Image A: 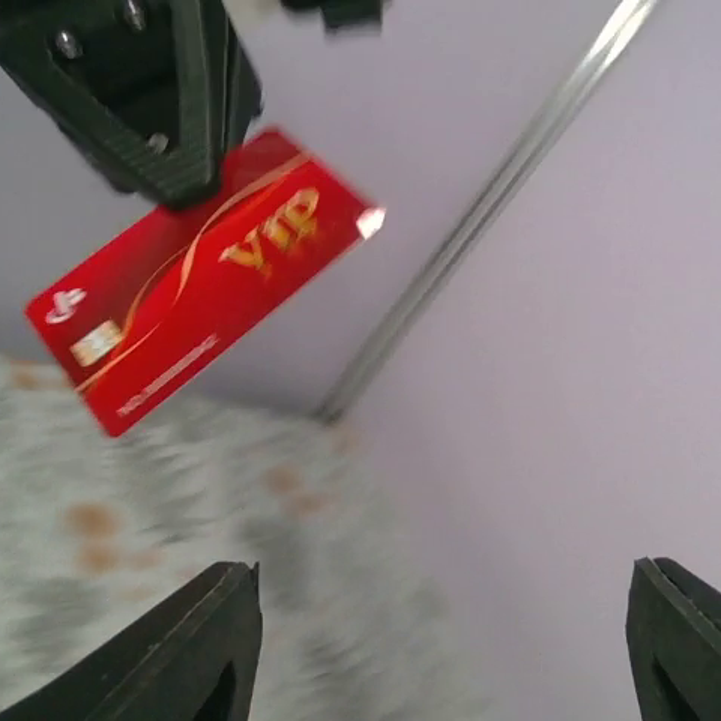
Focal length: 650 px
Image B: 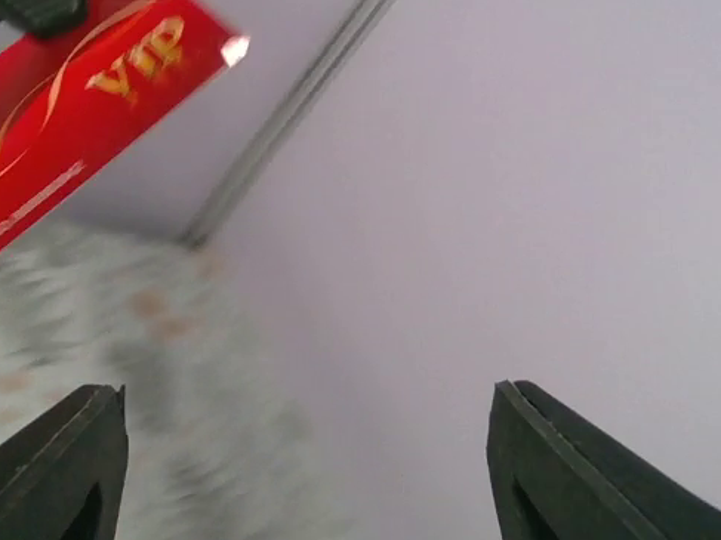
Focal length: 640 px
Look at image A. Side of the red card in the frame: left.
